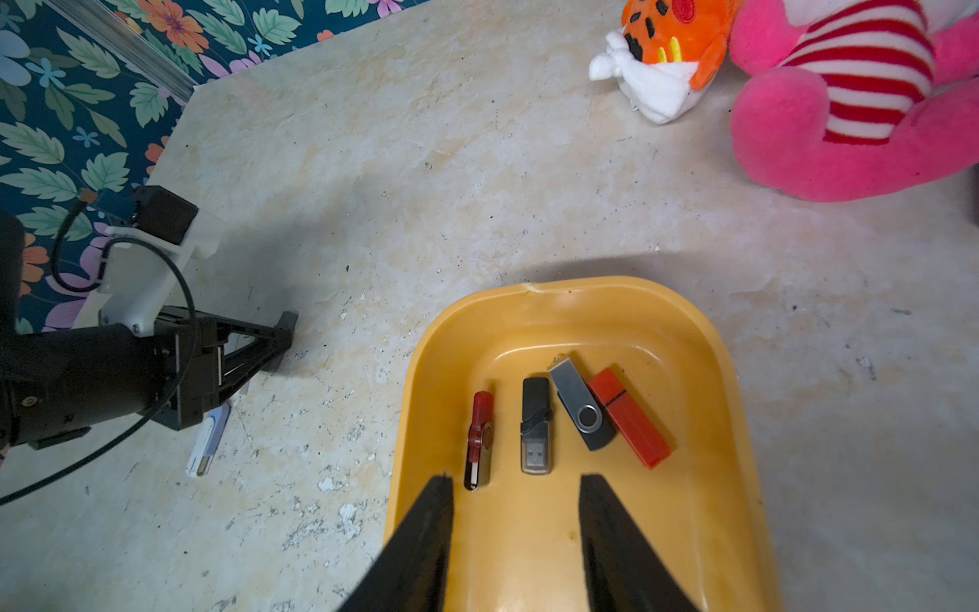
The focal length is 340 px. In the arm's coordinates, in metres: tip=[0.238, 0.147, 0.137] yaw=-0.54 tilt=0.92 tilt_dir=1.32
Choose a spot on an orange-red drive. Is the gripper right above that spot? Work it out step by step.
Orange-red drive: at (630, 419)
Going straight down, the gripper lands at: (578, 475)
Error right in the picture ≈ 0.034 m
Error up in the picture ≈ 0.029 m
Picture right, in the arm's axes = (cos(yaw), sin(yaw)) = (cos(-0.54), sin(-0.54)) = (0.858, -0.514)
Picture up, in the arm's axes = (-sin(yaw), cos(yaw)) = (0.514, 0.858)
Move = error right · picture right + error up · picture up = 0.034 · (0.858, -0.514) + 0.029 · (0.514, 0.858) = (0.044, 0.007) m
Goal = tip + move = (0.238, 0.147) + (0.044, 0.007) = (0.282, 0.154) m
Length of the move = √(0.044² + 0.007²) = 0.045 m
Lined up (within 0.02 m)? 0.045 ≥ 0.02, so no
